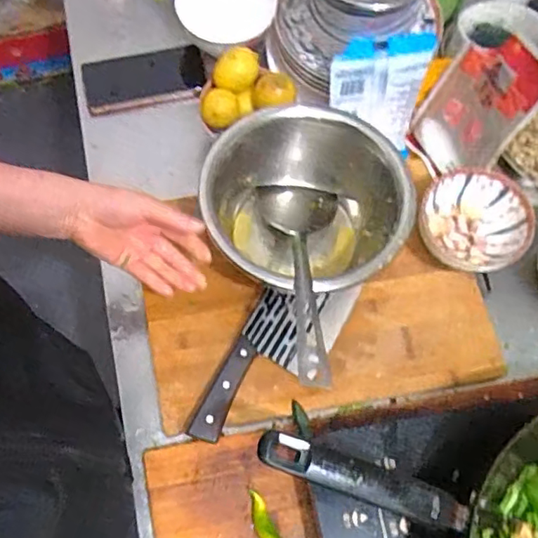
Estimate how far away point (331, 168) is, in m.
0.557
